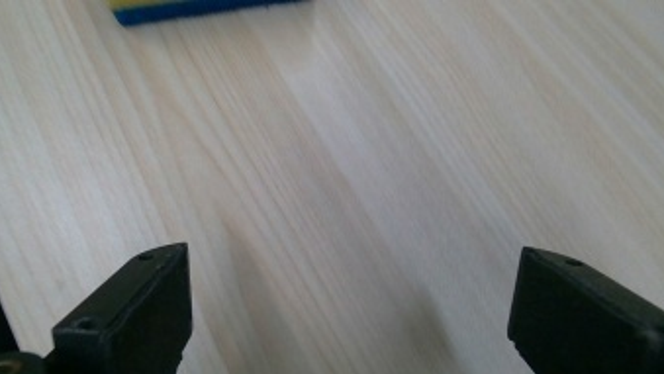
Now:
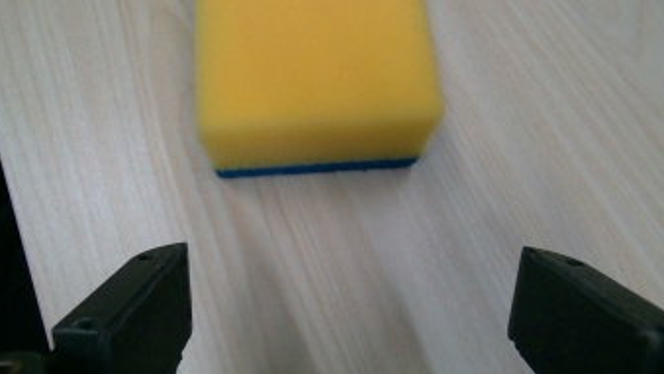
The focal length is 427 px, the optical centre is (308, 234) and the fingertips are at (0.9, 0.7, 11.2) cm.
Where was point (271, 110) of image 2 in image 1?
out of view
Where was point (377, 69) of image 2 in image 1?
out of view
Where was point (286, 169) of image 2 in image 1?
[187, 7]
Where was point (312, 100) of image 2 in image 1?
out of view
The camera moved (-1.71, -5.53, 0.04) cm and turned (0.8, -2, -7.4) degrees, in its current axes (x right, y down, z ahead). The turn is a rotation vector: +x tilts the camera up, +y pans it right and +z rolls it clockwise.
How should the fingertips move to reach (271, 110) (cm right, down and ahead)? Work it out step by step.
In image 1: out of view, so can't triangulate
Depth ≈ 11.7 cm
Right of the camera = (x - centre x) × depth / focal length = (271 - 308) × 11.7 / 427 = -1.0 cm
Down from the camera = (y - centre y) × depth / focal length = (110 - 234) × 11.7 / 427 = -3.4 cm
From the fingertips = (right, down, depth) - fingertips = (-1.0, -3.4, 11.7) - (0.9, 0.7, 11.2) = (-1.9, -4.1, 0.5) cm
Between the fingers? no
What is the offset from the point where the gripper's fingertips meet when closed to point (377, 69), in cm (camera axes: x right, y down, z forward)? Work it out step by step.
In image 1: out of view, so can't triangulate
Depth ≈ 12.1 cm
Right of the camera = (x - centre x) × depth / focal length = (377 - 308) × 12.1 / 427 = 2.0 cm
Down from the camera = (y - centre y) × depth / focal length = (69 - 234) × 12.1 / 427 = -4.7 cm
From the fingertips = (right, down, depth) - fingertips = (2.0, -4.7, 12.1) - (0.9, 0.7, 11.2) = (1.1, -5.4, 0.9) cm
Between the fingers? no
